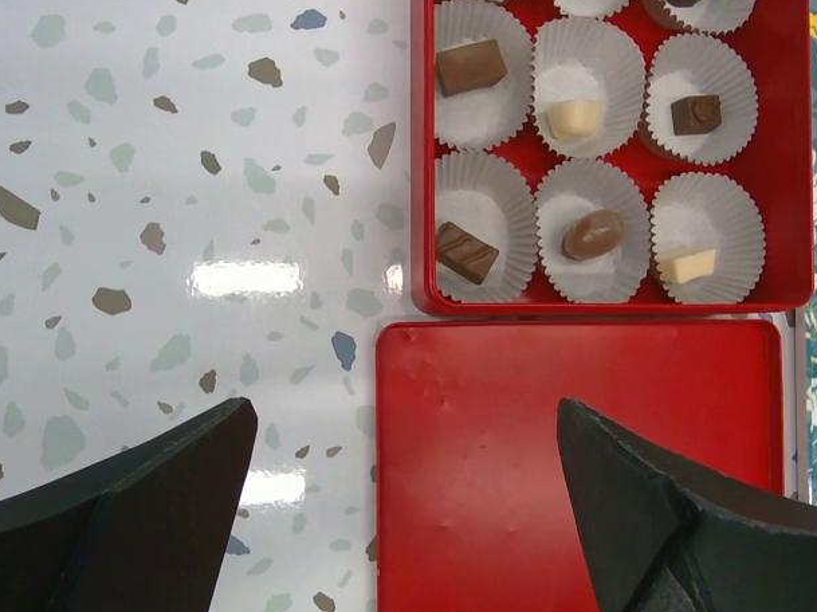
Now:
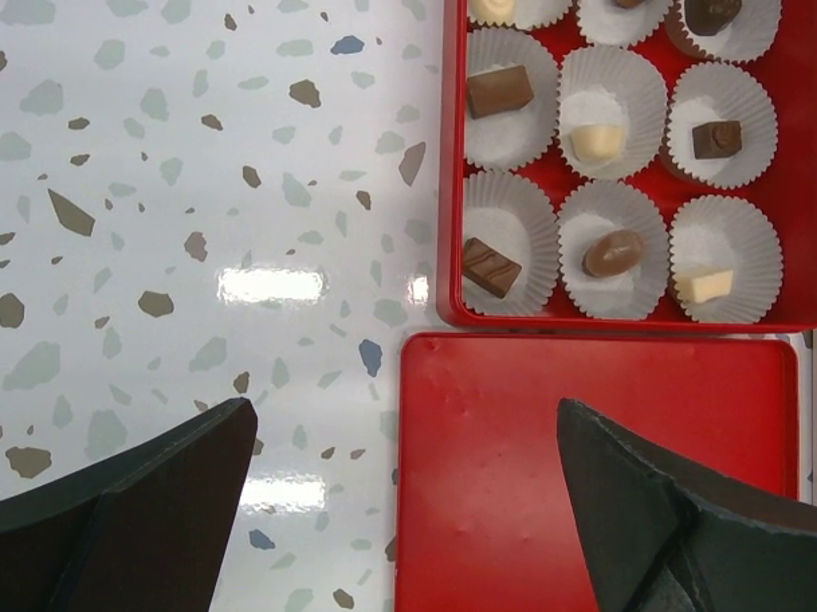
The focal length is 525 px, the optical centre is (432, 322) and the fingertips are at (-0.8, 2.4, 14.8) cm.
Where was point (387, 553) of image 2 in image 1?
[367, 553]
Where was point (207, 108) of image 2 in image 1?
[159, 89]
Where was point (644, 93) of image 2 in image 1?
[622, 66]
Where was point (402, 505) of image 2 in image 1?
[382, 503]
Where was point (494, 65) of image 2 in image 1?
[465, 39]
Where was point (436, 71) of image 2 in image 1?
[404, 47]
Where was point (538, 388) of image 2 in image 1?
[520, 377]
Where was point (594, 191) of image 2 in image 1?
[572, 170]
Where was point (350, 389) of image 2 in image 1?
[324, 385]
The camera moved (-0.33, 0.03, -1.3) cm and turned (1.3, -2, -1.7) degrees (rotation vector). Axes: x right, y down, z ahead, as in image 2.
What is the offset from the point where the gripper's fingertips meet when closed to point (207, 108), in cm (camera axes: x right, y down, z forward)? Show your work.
Match in image 1: (159, 89)
Lens distortion: small
Corrected for the turn = (159, 89) rotated by (-1.3, 2, 1.7) degrees = (191, 99)
Shift in x = 191 − 207 = -16 px
Pixels from centre = 191 − 432 = -241 px
Depth = (focal length × move right − pixels from centre × move ahead) / shift = (525 × (-0.33) − (-241) × (-1.3)) / (-16) = (-173.25 − 313.3) / (-16) = -486.55 / (-16) = 30.4 cm
Right of the camera ≈ -13.2 cm
Down from the camera ≈ -12.6 cm
Offset = (right, down, depth) − fingertips = (-13.2, -12.6, 30.4) − (-0.8, 2.4, 14.8) = (-12.4, -15.0, 15.6) cm
Between the fingers? no
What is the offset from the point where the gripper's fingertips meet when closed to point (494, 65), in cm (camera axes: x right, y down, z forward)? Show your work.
Match in image 1: (465, 39)
Lens distortion: small, but the point shifts too little to triangulate reliably
Depth ≈ 30.6 cm
Right of the camera = (x − centre x) × depth / focal length = (494 − 432) × 30.6 / 525 = 3.6 cm
Down from the camera = (y − centre y) × depth / focal length = (65 − 322) × 30.6 / 525 = -15.0 cm
Offset = (right, down, depth) − fingertips = (3.6, -15.0, 30.6) − (-0.8, 2.4, 14.8) = (4.4, -17.4, 15.8) cm
Between the fingers? no
